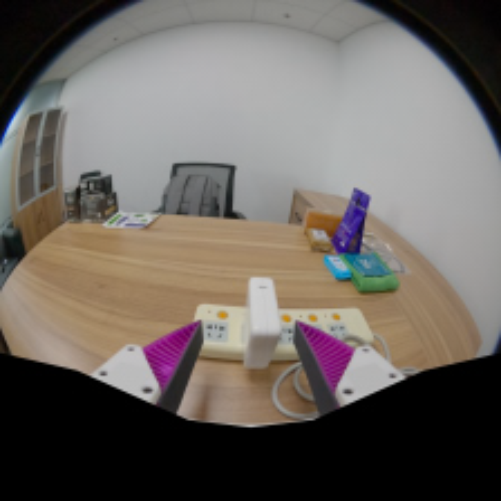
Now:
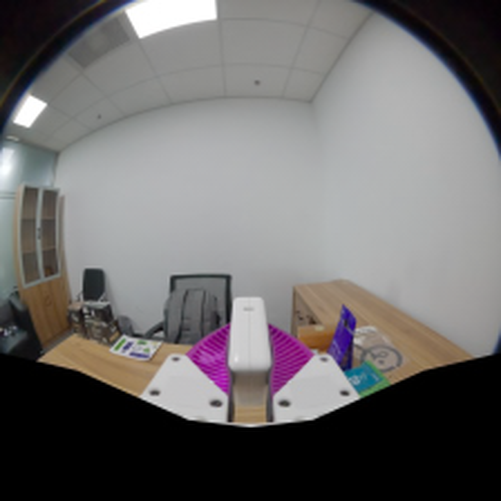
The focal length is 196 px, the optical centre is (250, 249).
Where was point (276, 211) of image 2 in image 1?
[287, 119]
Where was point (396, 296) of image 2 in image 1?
[396, 221]
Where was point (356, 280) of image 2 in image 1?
hidden
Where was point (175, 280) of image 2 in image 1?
[177, 168]
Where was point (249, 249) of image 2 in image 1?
[255, 150]
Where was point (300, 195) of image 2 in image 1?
[314, 111]
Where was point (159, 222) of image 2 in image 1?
[166, 119]
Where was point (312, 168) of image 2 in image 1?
[329, 92]
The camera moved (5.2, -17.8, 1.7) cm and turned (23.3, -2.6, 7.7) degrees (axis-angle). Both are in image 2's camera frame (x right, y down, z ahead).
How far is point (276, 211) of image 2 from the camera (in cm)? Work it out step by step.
In image 1: (287, 119)
Lens distortion: too large to triangulate
Estimated depth: about 168.6 cm
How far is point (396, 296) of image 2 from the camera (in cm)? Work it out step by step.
In image 1: (396, 221)
Lens distortion: too large to triangulate
Estimated depth: about 82.4 cm
